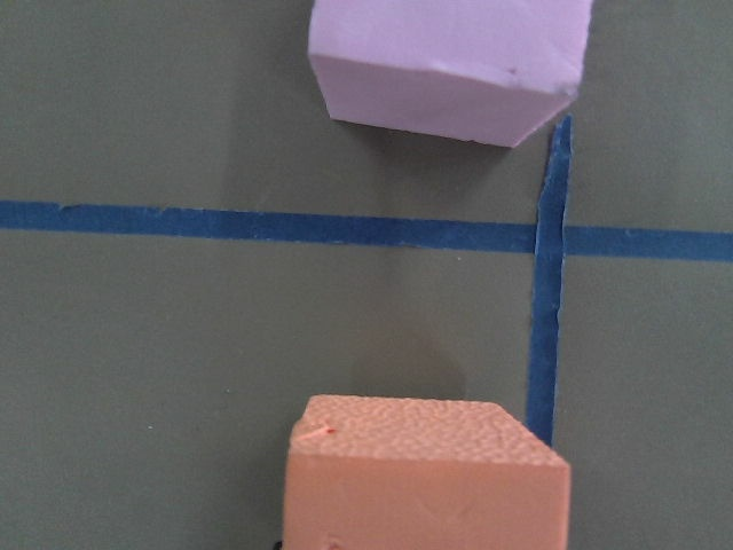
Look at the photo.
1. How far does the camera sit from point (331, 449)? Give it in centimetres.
9.8 cm
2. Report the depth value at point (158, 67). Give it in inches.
6.6 in
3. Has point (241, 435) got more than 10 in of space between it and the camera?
nope
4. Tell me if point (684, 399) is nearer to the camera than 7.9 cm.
nope
